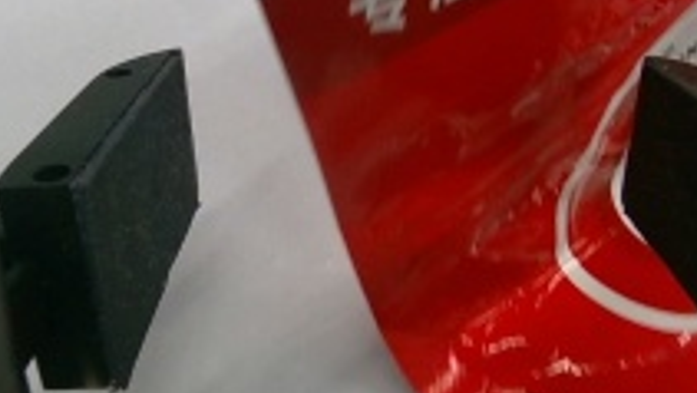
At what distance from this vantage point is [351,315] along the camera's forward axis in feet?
0.40

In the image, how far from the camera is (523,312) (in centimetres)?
11.9

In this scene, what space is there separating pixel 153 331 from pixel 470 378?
0.05 m

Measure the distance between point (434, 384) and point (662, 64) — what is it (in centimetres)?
5.8

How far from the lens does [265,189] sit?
129 mm

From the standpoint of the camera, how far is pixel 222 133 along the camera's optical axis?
0.13m

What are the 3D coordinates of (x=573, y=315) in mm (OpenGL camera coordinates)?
(37, -19, -119)

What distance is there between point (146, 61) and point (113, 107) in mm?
15

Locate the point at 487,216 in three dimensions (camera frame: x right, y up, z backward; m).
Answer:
(0.023, -0.003, -0.118)

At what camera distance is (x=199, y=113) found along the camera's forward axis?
0.440ft

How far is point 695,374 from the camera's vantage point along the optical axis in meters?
0.12

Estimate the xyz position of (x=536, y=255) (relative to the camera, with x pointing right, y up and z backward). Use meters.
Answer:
(0.032, -0.010, -0.122)

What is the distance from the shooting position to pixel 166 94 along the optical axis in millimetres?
96

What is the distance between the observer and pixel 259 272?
0.12m

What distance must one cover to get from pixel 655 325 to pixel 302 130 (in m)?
0.07

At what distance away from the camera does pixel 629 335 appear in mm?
118
